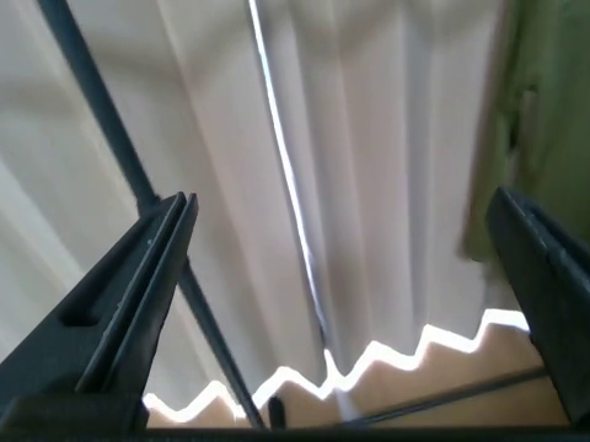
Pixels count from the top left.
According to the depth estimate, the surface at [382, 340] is 43.0 inches from the camera.
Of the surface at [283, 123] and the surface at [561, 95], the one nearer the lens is the surface at [561, 95].
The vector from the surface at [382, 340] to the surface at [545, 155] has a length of 27.8 inches.
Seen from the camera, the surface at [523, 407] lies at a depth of 38.2 inches.
